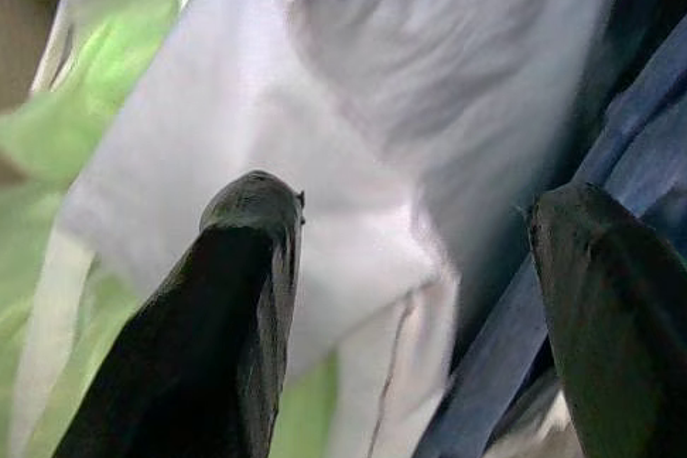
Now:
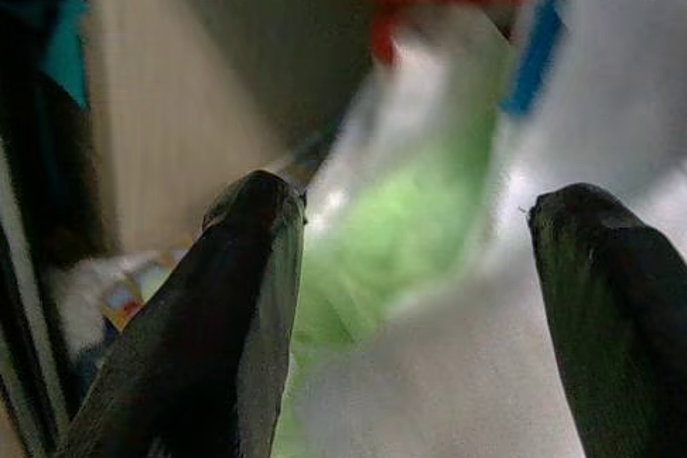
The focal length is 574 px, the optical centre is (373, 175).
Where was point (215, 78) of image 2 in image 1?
[17, 9]
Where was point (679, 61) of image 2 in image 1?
out of view
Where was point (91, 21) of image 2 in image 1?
out of view
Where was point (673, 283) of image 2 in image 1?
on the gripper
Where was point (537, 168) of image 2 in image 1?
out of view
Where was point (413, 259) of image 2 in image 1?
[143, 62]
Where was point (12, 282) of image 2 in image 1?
out of view
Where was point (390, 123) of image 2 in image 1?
out of view
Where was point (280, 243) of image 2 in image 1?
on the gripper
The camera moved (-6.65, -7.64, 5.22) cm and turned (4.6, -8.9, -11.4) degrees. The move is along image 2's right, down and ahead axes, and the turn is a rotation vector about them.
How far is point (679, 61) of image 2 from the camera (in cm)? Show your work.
Match in image 1: out of view, so can't triangulate
Estimated depth ≈ 14.7 cm
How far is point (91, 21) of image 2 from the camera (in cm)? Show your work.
Match in image 1: out of view, so can't triangulate
Estimated depth ≈ 45.1 cm
